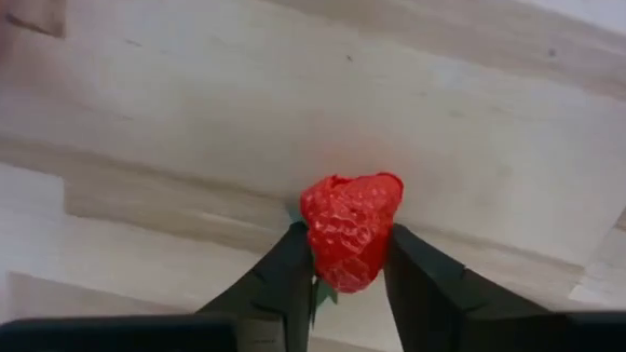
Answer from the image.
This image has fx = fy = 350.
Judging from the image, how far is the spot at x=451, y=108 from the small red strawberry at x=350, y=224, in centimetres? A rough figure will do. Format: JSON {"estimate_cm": 5}
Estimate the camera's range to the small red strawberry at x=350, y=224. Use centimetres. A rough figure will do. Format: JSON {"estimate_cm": 10}
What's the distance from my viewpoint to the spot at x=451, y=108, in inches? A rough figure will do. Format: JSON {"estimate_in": 4}
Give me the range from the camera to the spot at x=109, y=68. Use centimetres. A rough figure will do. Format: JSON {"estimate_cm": 10}
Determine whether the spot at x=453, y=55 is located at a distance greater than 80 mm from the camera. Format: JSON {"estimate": true}
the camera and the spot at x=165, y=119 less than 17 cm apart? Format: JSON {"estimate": true}
